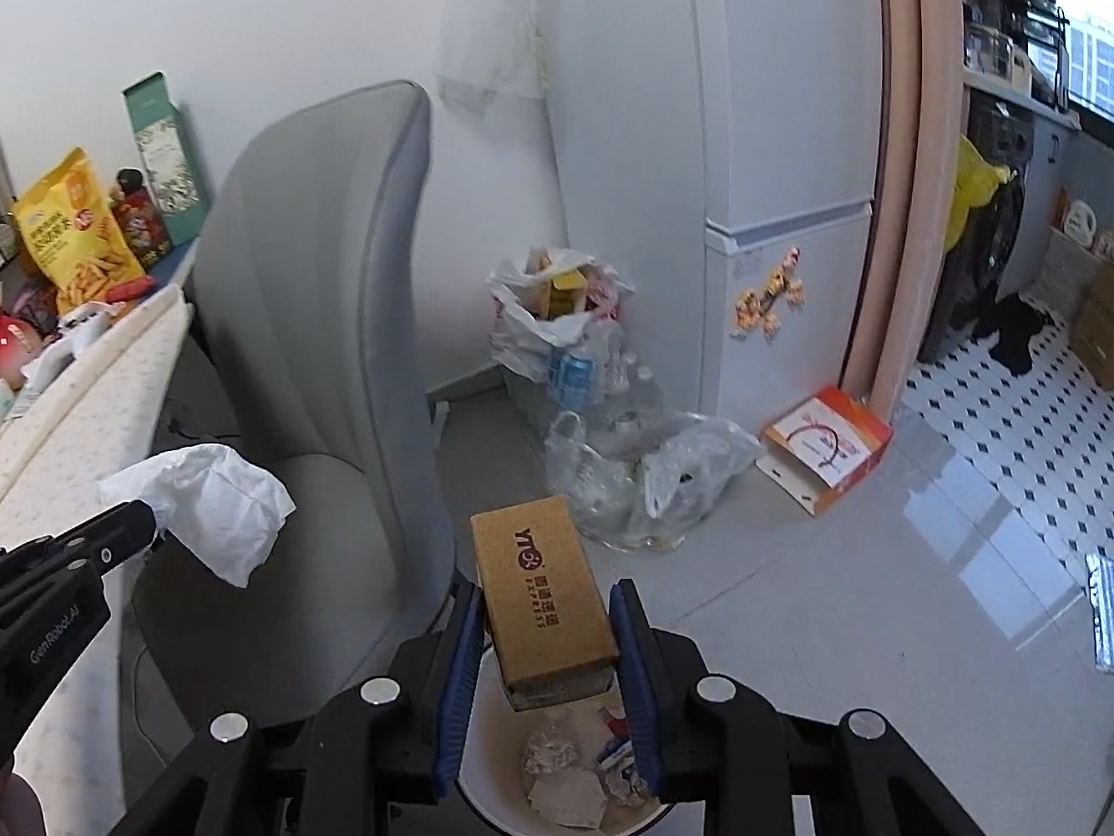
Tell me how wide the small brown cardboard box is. 25 mm
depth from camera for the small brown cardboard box 113 mm
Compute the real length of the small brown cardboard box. 51 mm
